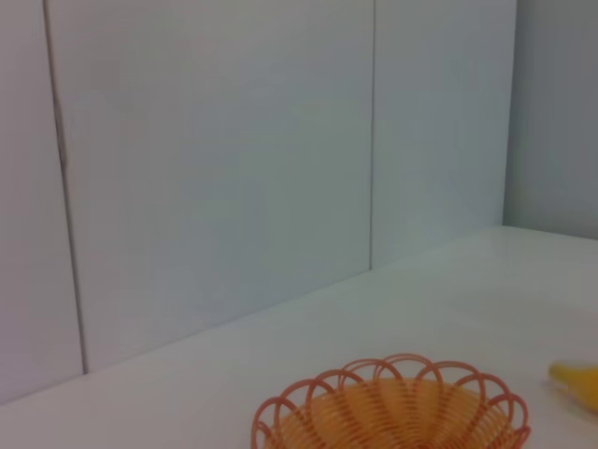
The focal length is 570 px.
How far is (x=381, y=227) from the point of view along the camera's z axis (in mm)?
742

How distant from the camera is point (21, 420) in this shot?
0.42 meters

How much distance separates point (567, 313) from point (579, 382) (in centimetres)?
18.0

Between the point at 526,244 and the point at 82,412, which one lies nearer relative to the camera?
the point at 82,412

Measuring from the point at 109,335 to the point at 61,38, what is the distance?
0.794ft

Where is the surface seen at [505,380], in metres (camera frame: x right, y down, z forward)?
(0.172, 0.124, 0.465)

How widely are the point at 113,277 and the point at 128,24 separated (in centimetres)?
20.6

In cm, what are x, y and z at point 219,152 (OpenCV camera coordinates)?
(-6.9, -7.0, 53.8)

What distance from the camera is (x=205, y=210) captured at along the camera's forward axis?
1.764ft

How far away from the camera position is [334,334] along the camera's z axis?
556 mm

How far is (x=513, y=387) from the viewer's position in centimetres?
45.3

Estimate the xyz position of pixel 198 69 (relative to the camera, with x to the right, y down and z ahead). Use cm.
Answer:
(-8.4, -14.0, 50.8)

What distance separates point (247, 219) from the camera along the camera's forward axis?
0.58 metres

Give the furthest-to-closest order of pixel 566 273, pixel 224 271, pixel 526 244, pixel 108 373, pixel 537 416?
pixel 526 244 → pixel 566 273 → pixel 224 271 → pixel 108 373 → pixel 537 416

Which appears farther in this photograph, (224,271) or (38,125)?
(224,271)

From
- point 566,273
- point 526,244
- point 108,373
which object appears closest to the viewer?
point 108,373

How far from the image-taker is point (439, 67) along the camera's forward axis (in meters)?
0.78

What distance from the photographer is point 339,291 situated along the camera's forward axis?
2.208 feet

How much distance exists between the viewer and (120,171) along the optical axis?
0.47 meters

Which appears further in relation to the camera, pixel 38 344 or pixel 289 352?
pixel 289 352

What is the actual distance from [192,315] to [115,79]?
0.23 metres

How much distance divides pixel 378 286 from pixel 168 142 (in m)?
0.32

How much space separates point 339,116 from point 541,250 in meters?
0.39
